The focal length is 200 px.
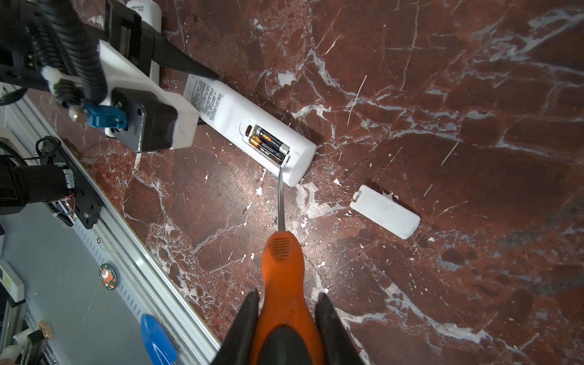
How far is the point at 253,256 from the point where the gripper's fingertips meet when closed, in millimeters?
183

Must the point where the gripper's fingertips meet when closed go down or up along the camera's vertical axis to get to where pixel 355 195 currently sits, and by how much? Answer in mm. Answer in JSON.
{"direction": "up", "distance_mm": 40}

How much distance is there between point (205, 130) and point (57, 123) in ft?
1.261

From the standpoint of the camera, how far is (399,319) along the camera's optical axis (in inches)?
8.24

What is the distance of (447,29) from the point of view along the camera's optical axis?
0.169m

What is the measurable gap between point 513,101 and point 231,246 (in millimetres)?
311

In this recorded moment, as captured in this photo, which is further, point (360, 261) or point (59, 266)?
point (59, 266)

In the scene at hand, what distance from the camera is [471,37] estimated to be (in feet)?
0.537

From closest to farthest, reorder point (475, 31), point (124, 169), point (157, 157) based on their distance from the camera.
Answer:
1. point (475, 31)
2. point (157, 157)
3. point (124, 169)

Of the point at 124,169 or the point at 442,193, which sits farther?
the point at 124,169

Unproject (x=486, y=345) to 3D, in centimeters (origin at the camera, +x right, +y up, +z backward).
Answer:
(18.1, -13.5, -18.4)

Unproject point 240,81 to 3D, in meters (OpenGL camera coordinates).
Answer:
(-0.053, 0.115, -0.246)

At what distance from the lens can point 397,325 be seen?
0.691 feet

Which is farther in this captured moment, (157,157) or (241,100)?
(157,157)

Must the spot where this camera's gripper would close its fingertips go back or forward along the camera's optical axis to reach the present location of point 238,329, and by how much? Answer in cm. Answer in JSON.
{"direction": "back", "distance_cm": 2.4}

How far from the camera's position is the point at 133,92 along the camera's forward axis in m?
0.134

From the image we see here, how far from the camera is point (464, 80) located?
0.553 ft

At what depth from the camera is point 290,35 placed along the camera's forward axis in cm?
21.7

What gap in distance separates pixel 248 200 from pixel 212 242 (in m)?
0.087

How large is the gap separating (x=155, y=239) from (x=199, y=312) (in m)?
0.131

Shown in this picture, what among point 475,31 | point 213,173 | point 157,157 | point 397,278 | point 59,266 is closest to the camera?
point 475,31

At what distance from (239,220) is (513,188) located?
26.8 cm

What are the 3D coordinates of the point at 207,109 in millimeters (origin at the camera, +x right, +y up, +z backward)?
(-91, 83, -244)

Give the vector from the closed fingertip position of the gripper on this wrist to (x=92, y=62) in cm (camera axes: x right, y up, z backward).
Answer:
(-8.8, 10.4, -0.1)

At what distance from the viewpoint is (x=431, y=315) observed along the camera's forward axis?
0.649 ft

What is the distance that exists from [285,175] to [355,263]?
0.116 metres

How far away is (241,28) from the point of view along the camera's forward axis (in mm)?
237
